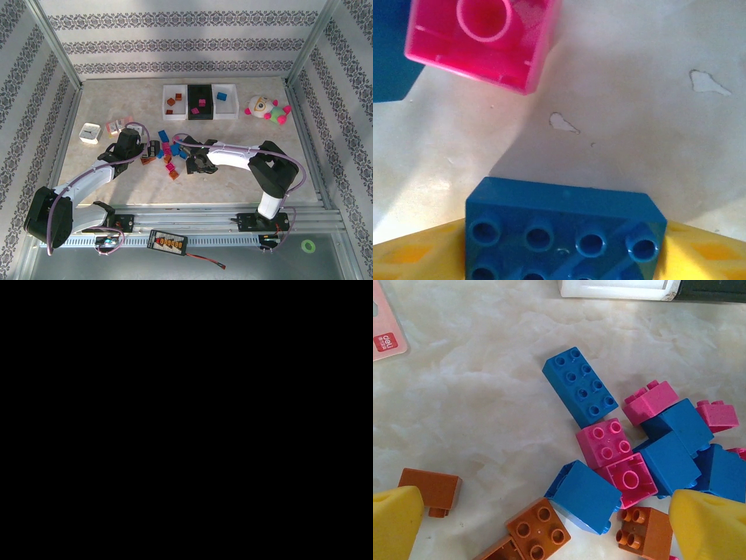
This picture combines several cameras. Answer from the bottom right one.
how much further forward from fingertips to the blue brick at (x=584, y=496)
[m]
0.051 metres
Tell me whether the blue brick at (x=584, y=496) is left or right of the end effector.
right
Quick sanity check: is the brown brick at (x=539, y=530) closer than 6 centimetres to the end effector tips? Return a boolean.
false
